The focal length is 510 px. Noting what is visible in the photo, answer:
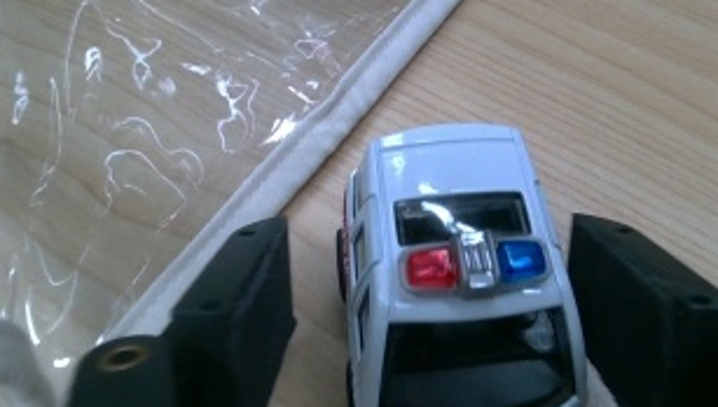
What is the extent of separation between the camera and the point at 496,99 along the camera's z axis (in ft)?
0.462

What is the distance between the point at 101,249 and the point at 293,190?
4.8 centimetres

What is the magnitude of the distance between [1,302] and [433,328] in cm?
10.2

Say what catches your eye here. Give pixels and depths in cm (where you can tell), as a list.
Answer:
- white toy ambulance [461, 330]: 7.7 cm
- clear plastic bag [101, 111]

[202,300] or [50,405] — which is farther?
[50,405]

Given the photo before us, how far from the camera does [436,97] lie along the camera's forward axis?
0.142 metres

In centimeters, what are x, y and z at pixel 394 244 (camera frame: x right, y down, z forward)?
(0.6, 0.6, 8.0)

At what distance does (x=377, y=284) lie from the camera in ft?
0.254

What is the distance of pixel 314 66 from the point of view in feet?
0.491

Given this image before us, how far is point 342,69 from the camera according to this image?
14.8 cm

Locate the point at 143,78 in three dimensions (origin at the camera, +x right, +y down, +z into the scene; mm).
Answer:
(-62, -36, 151)

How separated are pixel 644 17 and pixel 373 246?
0.130 meters

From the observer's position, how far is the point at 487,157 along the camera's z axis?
0.288 ft

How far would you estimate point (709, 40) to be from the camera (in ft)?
0.486

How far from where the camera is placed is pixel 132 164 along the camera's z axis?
0.136 m

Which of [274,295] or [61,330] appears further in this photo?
[61,330]
